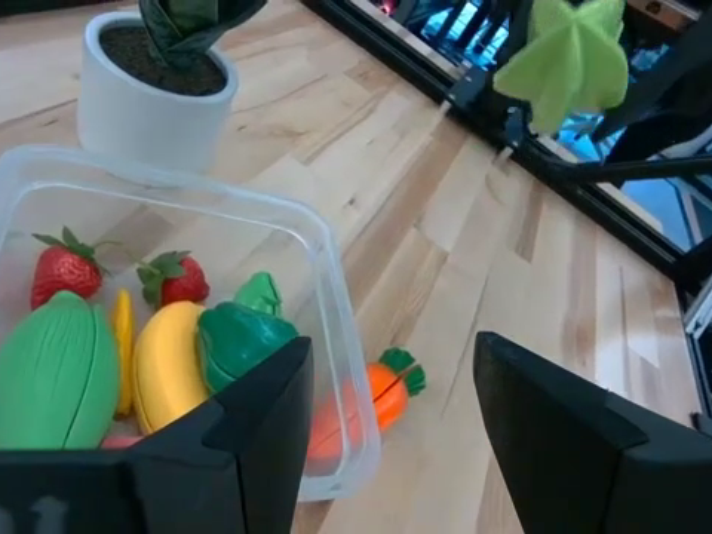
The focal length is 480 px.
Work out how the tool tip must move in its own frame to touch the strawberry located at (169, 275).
left 10.7cm; down 3.5cm; forward 14.7cm
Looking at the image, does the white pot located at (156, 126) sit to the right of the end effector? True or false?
false
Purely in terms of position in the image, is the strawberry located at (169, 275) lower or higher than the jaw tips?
higher
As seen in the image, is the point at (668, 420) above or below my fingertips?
below
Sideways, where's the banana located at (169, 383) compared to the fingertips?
left 9.2cm
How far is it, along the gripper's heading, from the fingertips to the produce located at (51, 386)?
around 6.0cm
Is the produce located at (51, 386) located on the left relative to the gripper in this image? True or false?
true
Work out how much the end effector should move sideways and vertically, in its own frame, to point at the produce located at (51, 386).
left 12.4cm; down 4.8cm
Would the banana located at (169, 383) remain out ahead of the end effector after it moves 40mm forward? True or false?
true
